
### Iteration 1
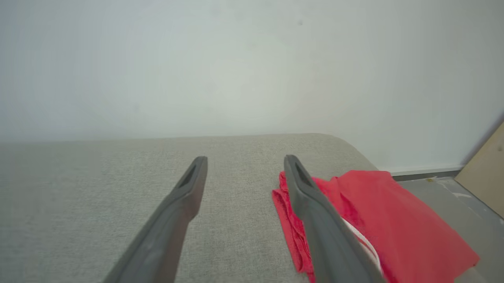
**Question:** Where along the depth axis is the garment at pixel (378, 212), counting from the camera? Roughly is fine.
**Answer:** About 210 millimeters.


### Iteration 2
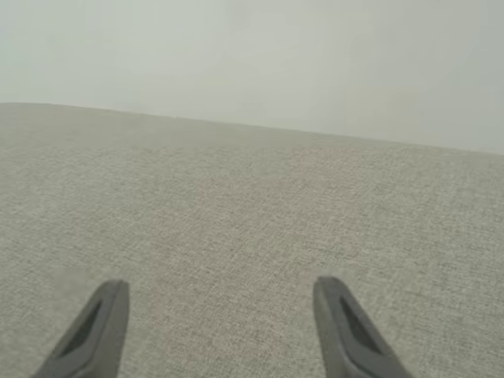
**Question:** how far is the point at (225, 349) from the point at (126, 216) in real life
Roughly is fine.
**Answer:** About 108 millimeters.

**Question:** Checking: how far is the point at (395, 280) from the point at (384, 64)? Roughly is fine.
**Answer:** About 350 millimeters.

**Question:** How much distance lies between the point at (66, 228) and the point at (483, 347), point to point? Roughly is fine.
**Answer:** About 190 millimeters.

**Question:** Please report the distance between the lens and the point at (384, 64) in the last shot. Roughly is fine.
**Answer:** About 483 millimeters.


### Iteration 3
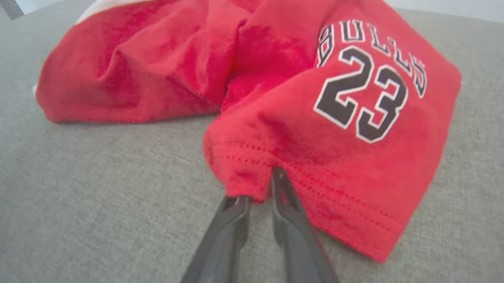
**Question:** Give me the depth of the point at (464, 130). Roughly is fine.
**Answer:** About 118 millimeters.

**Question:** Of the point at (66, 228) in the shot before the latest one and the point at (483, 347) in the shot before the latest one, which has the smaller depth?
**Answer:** The point at (483, 347) in the shot before the latest one.

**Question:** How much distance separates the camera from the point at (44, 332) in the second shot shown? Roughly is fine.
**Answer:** About 168 millimeters.

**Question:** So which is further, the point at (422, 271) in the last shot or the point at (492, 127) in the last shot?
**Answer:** The point at (492, 127) in the last shot.

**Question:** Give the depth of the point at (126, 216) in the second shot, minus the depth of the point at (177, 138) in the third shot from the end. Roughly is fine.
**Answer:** -130 millimeters.

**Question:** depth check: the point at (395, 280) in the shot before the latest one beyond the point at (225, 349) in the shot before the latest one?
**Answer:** Yes.

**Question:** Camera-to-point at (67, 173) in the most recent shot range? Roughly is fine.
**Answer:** About 141 millimeters.

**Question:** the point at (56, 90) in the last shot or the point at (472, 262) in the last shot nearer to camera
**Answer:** The point at (472, 262) in the last shot.

